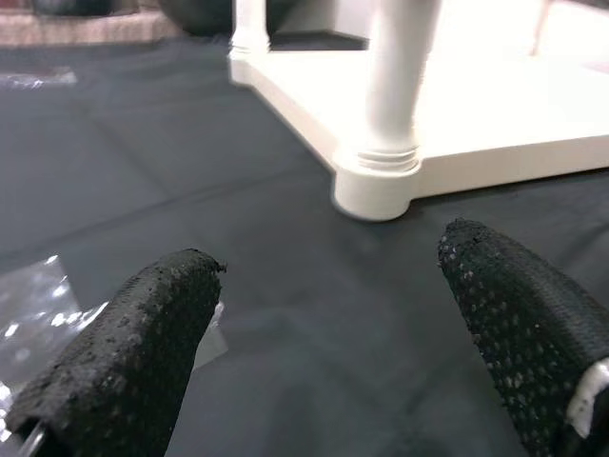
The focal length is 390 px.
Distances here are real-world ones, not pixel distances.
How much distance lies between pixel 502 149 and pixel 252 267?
7.18 inches

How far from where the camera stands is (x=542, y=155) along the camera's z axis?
27.1 cm

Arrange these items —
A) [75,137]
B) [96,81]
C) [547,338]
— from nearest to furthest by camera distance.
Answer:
1. [547,338]
2. [75,137]
3. [96,81]

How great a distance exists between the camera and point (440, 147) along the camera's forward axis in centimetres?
24.9

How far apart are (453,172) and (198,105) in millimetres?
249

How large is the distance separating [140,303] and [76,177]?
0.217 metres

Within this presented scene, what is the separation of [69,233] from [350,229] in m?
0.148

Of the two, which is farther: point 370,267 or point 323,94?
point 323,94

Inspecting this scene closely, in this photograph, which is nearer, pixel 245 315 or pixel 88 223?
pixel 245 315

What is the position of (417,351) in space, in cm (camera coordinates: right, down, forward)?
(4.3, 5.0, 15.3)

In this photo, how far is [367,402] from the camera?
0.134 metres

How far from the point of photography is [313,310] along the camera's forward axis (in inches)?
6.55

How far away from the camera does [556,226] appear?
0.777 ft

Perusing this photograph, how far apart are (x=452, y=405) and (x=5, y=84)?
0.466m

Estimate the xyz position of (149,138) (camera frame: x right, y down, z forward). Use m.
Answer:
(-0.126, -0.069, 0.303)

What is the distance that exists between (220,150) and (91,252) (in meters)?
0.134

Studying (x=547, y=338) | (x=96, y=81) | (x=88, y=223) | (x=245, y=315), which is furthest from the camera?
(x=96, y=81)

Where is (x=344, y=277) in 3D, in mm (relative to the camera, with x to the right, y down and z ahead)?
(17, 25, 187)

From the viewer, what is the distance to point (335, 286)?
18.1 cm

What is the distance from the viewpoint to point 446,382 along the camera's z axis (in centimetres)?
14.3

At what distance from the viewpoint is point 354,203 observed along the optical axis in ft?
0.747

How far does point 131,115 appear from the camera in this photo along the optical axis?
34.0cm

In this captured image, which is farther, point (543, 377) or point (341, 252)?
point (341, 252)
